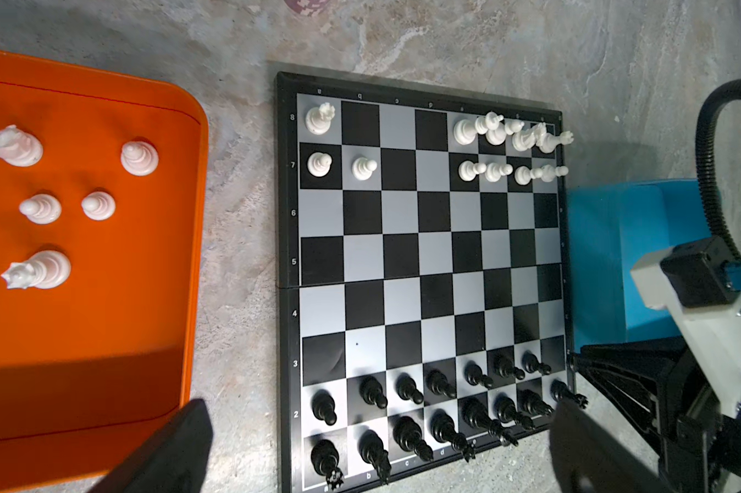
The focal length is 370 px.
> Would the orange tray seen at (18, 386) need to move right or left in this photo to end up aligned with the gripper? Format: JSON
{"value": "right"}
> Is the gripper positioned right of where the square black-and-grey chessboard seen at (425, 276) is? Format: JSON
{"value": false}
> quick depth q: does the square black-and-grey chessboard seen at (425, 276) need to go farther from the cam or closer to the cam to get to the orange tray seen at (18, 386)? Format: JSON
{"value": "closer"}
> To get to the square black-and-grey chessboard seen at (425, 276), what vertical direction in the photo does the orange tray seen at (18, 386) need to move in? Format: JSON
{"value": "up"}
